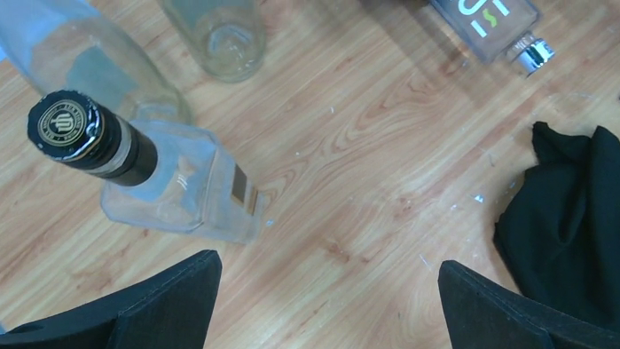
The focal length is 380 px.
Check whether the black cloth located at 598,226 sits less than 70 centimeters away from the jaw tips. Yep.
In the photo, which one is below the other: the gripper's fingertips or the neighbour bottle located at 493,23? The gripper's fingertips.
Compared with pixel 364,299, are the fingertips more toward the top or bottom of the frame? Top.
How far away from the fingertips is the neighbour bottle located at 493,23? Around 32.4 centimeters.
